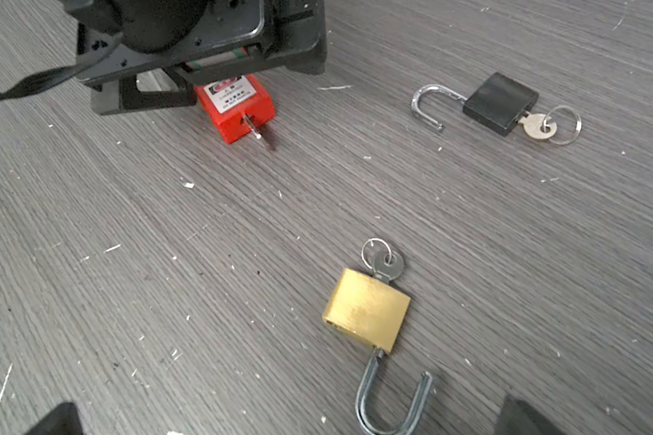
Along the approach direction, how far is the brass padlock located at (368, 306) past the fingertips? 94 millimetres.
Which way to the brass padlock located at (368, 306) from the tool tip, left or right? Right!
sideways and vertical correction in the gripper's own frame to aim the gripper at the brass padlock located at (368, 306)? 38 millimetres right, 55 millimetres down.
